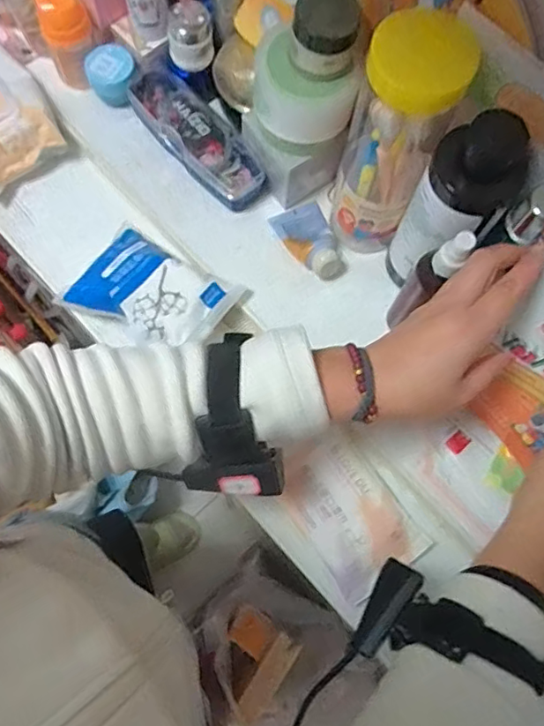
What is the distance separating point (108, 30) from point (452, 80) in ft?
1.271

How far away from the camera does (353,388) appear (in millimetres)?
367

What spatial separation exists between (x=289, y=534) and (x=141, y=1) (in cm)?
51.4

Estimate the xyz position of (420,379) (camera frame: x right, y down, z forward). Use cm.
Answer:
(9.5, 1.1, 37.0)

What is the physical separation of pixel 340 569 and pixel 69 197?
0.463 meters

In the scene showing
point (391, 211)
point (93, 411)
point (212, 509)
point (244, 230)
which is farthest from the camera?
point (212, 509)

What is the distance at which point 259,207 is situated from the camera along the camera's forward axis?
0.578 metres

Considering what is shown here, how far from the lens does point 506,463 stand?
504 mm

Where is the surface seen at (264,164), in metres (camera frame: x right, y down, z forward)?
(-0.008, -0.191, 0.563)

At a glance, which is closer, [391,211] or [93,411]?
[93,411]

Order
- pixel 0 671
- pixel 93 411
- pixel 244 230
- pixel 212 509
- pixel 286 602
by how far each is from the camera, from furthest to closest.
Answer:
1. pixel 212 509
2. pixel 286 602
3. pixel 244 230
4. pixel 93 411
5. pixel 0 671

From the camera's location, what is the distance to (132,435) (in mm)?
357

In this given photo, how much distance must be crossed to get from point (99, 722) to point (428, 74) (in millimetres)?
416

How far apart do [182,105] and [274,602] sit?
731 mm

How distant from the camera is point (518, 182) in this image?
414 millimetres

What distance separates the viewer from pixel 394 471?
0.515 m

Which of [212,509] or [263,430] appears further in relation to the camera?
[212,509]

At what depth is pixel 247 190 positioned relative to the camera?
0.565m

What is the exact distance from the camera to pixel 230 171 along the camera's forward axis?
56.5cm

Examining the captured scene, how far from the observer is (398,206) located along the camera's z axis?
0.510 m

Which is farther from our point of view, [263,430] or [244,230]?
[244,230]

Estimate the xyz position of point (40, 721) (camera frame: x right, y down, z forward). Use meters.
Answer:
(-0.083, 0.128, 0.193)

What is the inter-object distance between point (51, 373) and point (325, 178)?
1.164ft
